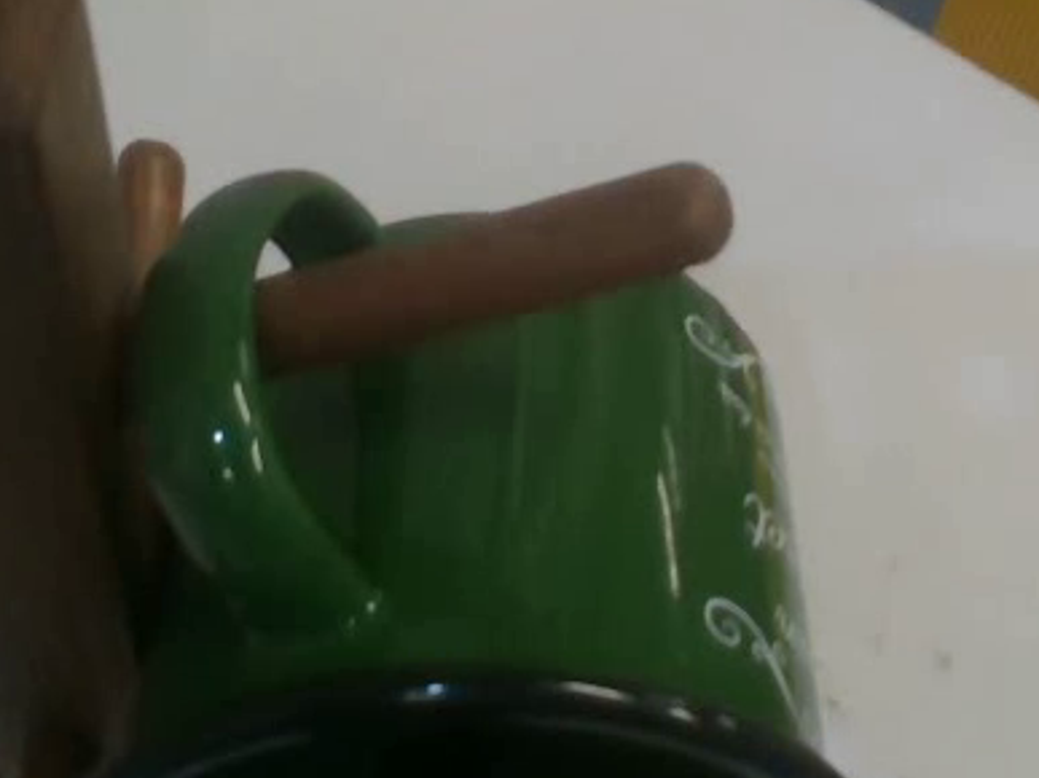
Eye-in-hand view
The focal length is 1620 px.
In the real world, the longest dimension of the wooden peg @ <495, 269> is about 0.045 m.
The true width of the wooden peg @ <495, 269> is 0.010 m.
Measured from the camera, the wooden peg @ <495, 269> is 0.148 m away.
